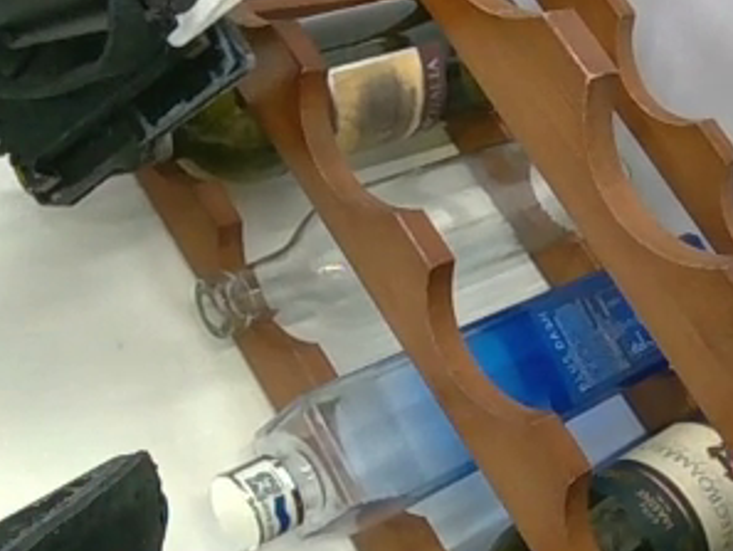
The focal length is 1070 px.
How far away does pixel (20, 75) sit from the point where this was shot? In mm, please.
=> roughly 358 mm
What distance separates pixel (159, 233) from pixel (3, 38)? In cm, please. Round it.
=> roughly 25 cm
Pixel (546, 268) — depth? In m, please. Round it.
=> roughly 0.60 m
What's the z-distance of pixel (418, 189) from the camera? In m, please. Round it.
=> roughly 0.59 m
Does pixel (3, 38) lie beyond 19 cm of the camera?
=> yes
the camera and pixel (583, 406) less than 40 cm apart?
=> no
